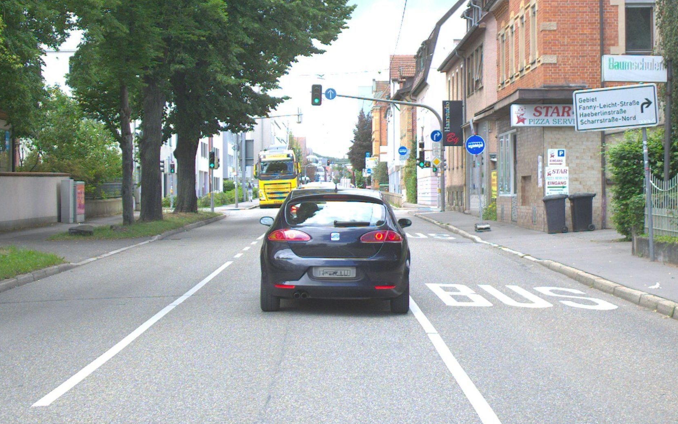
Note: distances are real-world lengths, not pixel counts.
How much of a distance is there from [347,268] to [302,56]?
47149mm

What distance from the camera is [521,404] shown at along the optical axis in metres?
9.85

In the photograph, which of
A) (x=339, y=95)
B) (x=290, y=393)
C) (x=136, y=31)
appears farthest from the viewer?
(x=339, y=95)

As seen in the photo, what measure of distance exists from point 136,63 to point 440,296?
23507 millimetres

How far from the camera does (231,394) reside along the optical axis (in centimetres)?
1000

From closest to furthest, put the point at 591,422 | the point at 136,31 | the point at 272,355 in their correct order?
the point at 591,422 → the point at 272,355 → the point at 136,31

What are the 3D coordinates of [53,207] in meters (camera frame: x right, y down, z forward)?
(-9.77, -0.15, 47.93)

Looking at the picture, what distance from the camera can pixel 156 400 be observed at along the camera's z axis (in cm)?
981

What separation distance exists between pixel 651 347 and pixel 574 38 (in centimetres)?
2699

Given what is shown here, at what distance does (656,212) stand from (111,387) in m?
18.5

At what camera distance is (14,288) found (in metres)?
20.8

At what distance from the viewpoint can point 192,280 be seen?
21.7m

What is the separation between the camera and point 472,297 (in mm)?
18522

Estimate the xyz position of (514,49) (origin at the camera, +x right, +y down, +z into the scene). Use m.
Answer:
(6.15, -5.68, 49.10)

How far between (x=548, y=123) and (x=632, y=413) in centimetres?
3183

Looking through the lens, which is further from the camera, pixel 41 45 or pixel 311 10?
pixel 311 10

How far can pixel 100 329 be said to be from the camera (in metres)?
14.9

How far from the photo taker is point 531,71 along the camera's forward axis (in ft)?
146

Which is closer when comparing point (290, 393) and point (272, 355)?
point (290, 393)

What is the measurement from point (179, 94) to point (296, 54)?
14615 mm

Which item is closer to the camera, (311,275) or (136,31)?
(311,275)

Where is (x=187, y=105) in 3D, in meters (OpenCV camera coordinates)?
(-6.15, -4.31, 56.79)

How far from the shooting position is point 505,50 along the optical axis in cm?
5381
